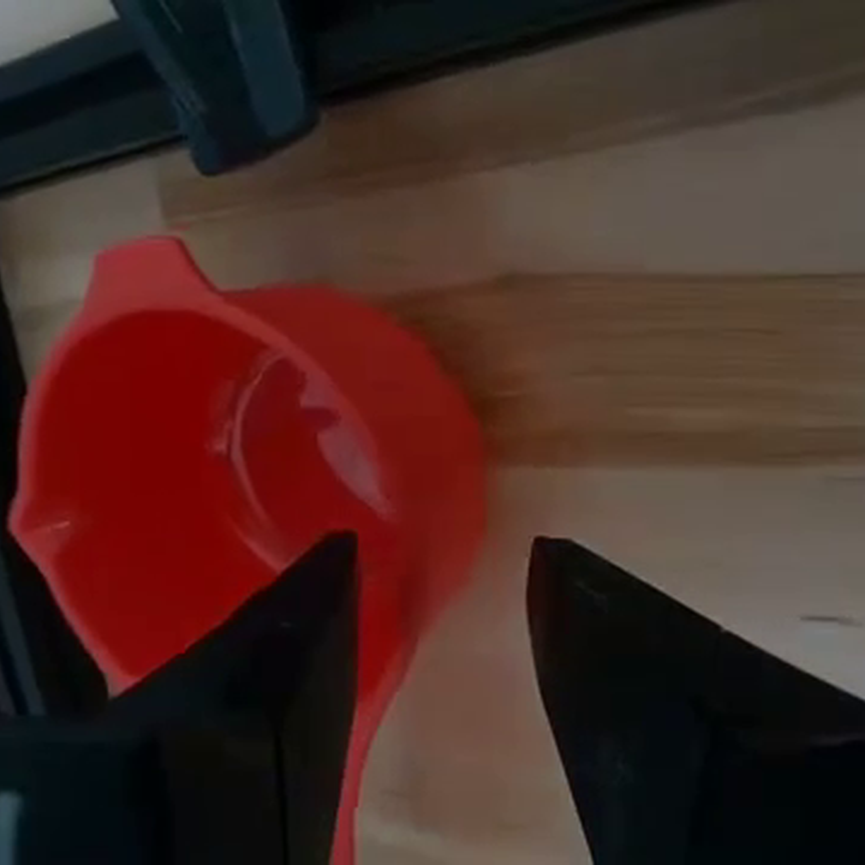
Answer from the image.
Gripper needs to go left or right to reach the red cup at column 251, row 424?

Relative to the gripper, the red cup at column 251, row 424 is on the left.

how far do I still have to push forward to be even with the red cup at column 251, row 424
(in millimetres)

The fingertips would draw even with the red cup at column 251, row 424 after a forward move of 47 mm.

